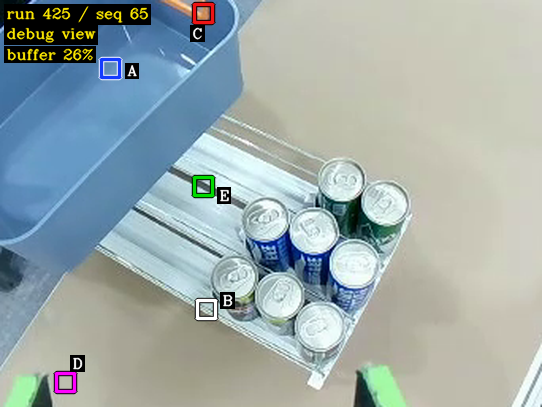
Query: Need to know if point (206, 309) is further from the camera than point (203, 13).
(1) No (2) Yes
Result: 2
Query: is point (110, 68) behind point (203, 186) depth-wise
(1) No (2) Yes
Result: 1
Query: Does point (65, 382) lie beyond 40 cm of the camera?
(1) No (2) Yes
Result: 2
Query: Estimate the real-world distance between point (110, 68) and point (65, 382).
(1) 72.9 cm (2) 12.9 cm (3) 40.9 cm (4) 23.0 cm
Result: 3
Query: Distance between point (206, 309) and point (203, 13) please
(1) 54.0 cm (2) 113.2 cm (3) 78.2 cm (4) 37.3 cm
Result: 4
